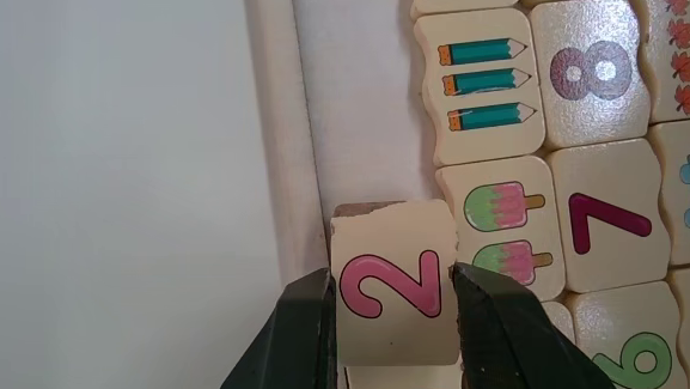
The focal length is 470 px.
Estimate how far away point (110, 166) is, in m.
0.11
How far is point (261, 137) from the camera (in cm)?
11.1
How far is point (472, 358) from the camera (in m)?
0.09
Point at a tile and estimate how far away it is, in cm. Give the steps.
Location: (615, 235)
Opposite edges: (600, 145), (622, 285)
Apparent size = √((622 - 600)² + (285 - 145)²) = 142 px
True size ≈ 3.5 cm
Distance = focal length · true size / apparent size = 470 · 3.5 / 142 = 11.6 cm
